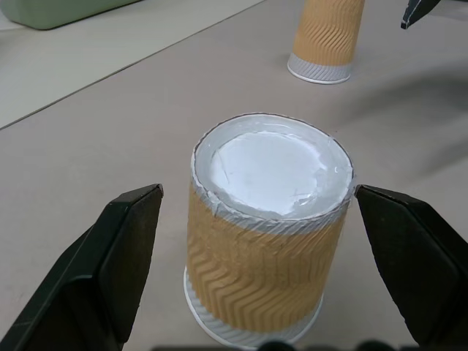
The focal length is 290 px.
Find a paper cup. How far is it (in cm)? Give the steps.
Position in the image: (272, 186)
Edge pixels: (188, 226), (338, 236)
Span in the image = √((338 - 188)² + (236 - 226)²) = 150 px
True span ≈ 5.4 cm
Distance from the camera = focal length · true span / span in the image = 290 · 5.4 / 150 = 10.4 cm
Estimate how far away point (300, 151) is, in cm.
10.7
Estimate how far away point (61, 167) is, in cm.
21.0
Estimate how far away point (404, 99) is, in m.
0.283
